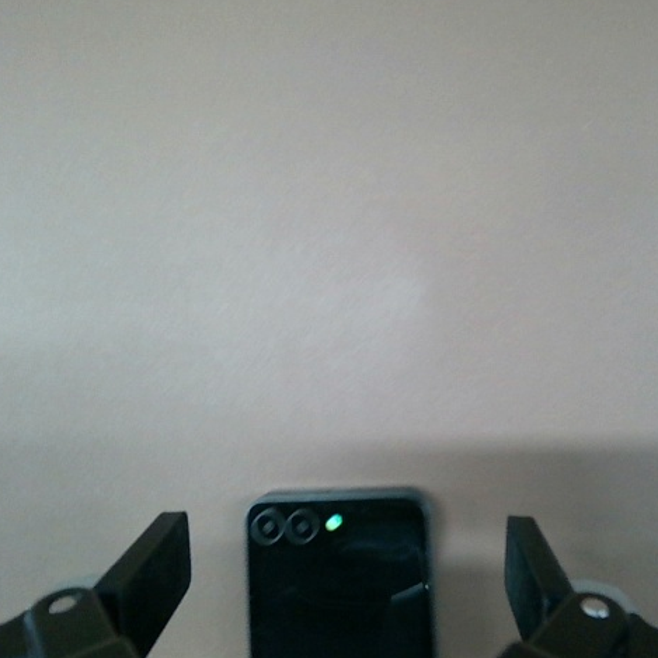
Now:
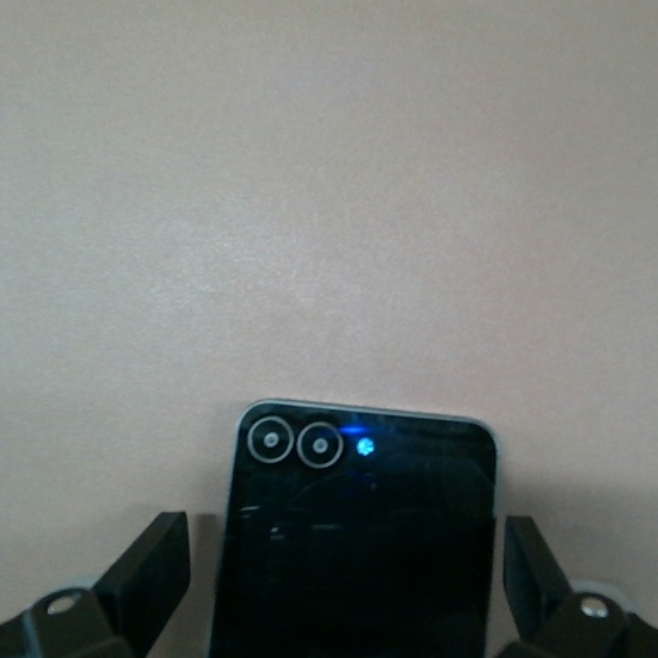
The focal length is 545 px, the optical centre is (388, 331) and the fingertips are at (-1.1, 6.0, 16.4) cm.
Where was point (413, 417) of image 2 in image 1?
[363, 498]
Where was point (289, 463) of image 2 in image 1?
[283, 543]
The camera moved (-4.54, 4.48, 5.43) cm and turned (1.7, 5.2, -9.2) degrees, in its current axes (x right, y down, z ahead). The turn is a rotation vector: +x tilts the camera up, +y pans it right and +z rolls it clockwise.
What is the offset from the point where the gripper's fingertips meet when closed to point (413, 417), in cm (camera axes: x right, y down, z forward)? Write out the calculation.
In image 1: (363, 498)
Lens distortion: small
With the camera's turn undone = (363, 498) rotated by (-1.7, -5.2, 9.2) degrees = (284, 507)
Disparity in x = 284 − 413 = -129 px
Pixels from centre = 284 − 388 = -104 px
Depth = (focal length × move right − pixels from centre × move ahead) / disparity = (545 × (-4.54) − (-104) × 5.43) / (-129) = (-2474.3 − (-564.72)) / (-129) = -1909.58 / (-129) = 14.8 cm
Right of the camera = (x − centre x) × depth / focal length = (413 − 388) × 14.8 / 545 = 0.7 cm
Down from the camera = (y − centre y) × depth / focal length = (417 − 331) × 14.8 / 545 = 2.3 cm
Offset = (right, down, depth) − fingertips = (0.7, 2.3, 14.8) − (-1.1, 6.0, 16.4) = (1.8, -3.7, -1.6) cm
Between the fingers? no
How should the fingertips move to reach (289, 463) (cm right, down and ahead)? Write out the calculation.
In image 1: (283, 543)
Lens distortion: small
With the camera's turn undone = (283, 543) rotated by (-1.7, -5.2, 9.2) degrees = (194, 543)
Disparity in x = 194 − 289 = -95 px
Pixels from centre = 194 − 388 = -194 px
Depth = (focal length × move right − pixels from centre × move ahead) / disparity = (545 × (-4.54) − (-194) × 5.43) / (-95) = (-2474.3 − (-1053.42)) / (-95) = -1420.88 / (-95) = 15.0 cm
Right of the camera = (x − centre x) × depth / focal length = (289 − 388) × 15.0 / 545 = -2.7 cm
Down from the camera = (y − centre y) × depth / focal length = (463 − 331) × 15.0 / 545 = 3.6 cm
Offset = (right, down, depth) − fingertips = (-2.7, 3.6, 15.0) − (-1.1, 6.0, 16.4) = (-1.6, -2.4, -1.4) cm
Between the fingers? no
